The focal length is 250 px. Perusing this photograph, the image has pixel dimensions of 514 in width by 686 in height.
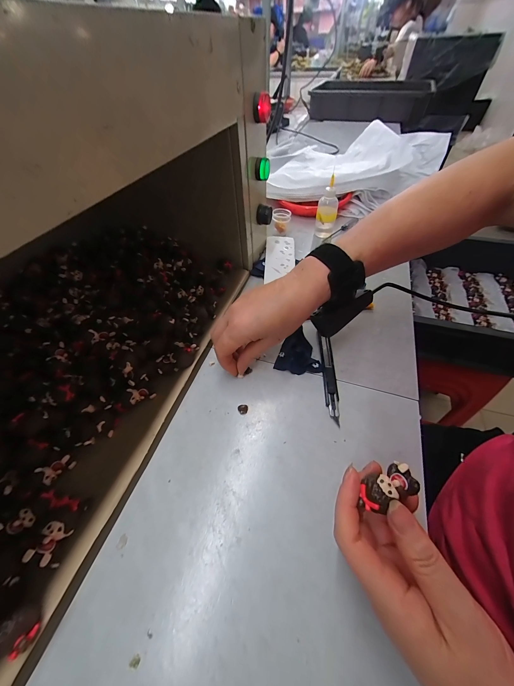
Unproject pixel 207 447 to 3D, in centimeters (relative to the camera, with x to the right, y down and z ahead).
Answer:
(-5.2, 11.1, 26.1)

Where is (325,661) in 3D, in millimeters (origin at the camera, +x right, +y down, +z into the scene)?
(47, 219, 170)

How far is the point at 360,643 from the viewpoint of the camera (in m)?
0.173

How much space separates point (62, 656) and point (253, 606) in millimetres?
137

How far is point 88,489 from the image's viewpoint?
22.8cm

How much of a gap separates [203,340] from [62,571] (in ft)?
0.795

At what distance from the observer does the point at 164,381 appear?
295 millimetres

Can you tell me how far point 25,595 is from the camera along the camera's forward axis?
17.7 centimetres

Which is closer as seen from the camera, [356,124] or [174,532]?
[174,532]

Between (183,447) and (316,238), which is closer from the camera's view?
(183,447)

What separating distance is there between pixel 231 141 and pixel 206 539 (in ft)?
1.375

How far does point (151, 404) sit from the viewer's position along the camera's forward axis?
280mm

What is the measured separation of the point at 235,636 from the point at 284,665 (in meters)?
0.037

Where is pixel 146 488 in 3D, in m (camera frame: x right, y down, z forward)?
(-0.107, 0.141, 0.238)

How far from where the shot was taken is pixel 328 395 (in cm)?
28.8

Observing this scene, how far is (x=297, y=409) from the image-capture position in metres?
0.285

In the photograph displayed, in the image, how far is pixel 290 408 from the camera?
0.940 feet

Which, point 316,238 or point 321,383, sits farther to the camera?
point 316,238

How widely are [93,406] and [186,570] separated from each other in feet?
0.578

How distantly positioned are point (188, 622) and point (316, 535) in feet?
0.375

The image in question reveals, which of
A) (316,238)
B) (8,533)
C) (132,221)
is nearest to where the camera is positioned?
(8,533)

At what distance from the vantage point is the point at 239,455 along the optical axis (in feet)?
0.834

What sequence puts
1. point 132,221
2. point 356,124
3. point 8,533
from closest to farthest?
point 8,533, point 132,221, point 356,124
